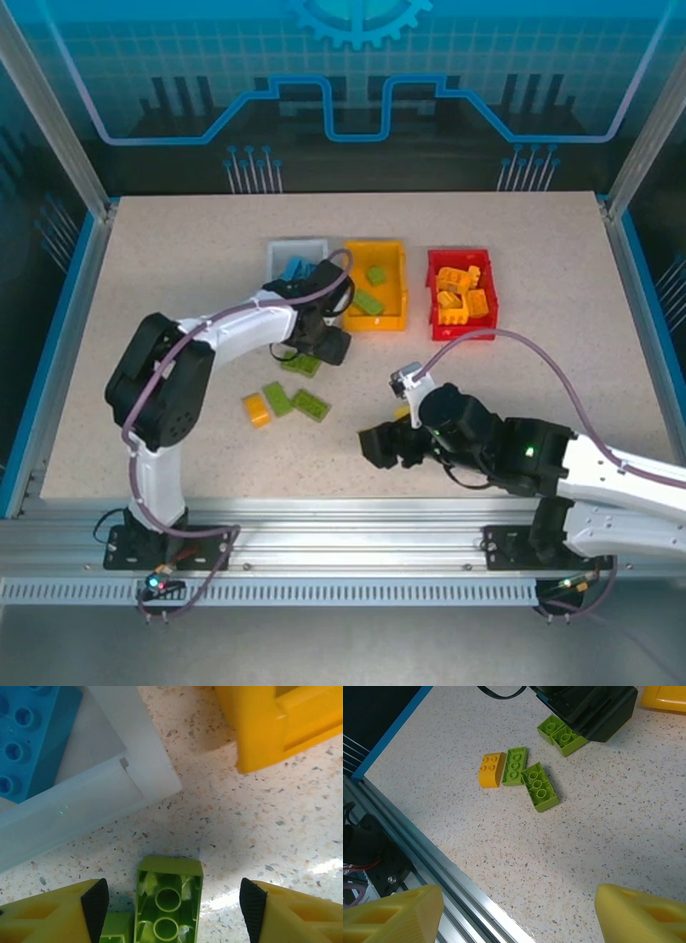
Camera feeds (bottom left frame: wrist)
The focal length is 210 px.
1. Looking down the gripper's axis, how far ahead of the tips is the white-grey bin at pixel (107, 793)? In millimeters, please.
5 millimeters
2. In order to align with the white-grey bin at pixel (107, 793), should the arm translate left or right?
left
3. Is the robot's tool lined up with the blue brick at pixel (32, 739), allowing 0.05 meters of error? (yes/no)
no
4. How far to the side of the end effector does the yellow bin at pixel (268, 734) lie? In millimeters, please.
right: 31 millimeters
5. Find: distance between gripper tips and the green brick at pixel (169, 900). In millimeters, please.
16 millimeters
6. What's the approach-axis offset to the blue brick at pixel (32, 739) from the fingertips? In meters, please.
0.03 meters
